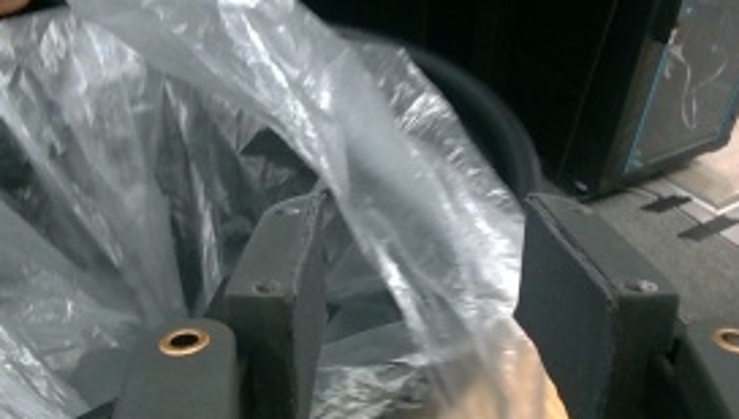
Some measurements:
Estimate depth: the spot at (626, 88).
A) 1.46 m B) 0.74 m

A) 1.46 m

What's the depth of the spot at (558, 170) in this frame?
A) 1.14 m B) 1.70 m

B) 1.70 m

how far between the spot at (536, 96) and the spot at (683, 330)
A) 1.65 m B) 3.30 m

A) 1.65 m

